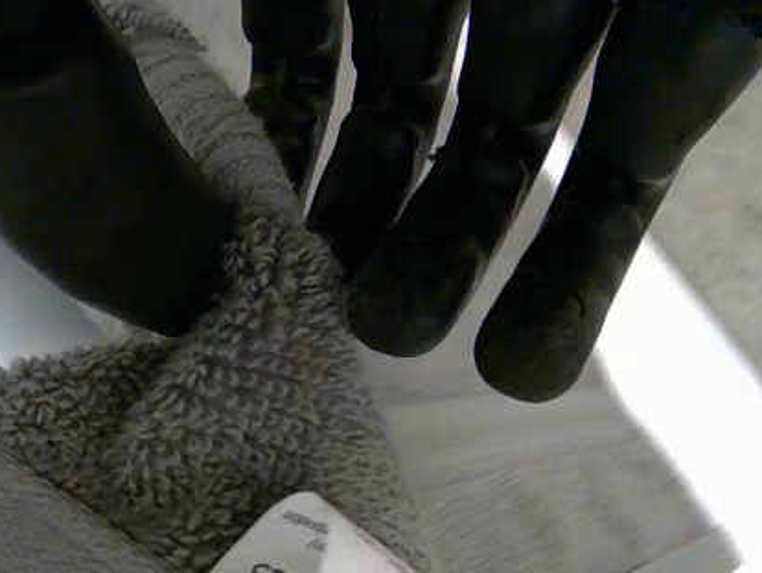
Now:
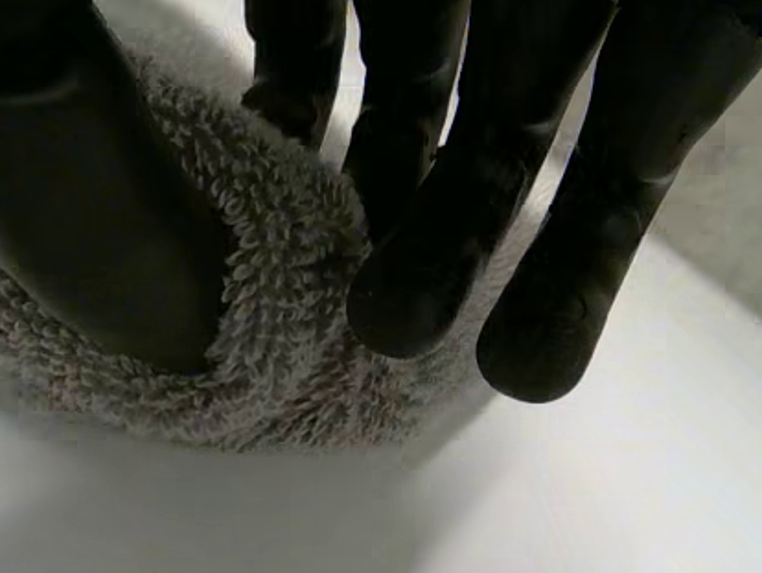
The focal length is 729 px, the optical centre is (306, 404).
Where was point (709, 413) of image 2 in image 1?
out of view
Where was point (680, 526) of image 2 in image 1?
out of view
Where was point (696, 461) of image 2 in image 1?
out of view
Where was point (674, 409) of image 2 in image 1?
out of view
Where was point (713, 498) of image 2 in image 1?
out of view
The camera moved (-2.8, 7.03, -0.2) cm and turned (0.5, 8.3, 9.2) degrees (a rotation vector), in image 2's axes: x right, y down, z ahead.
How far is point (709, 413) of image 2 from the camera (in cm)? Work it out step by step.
Match in image 1: out of view, so can't triangulate
Depth ≈ 41.7 cm
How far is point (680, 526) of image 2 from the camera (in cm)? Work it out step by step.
Match in image 1: out of view, so can't triangulate
Depth ≈ 33.8 cm
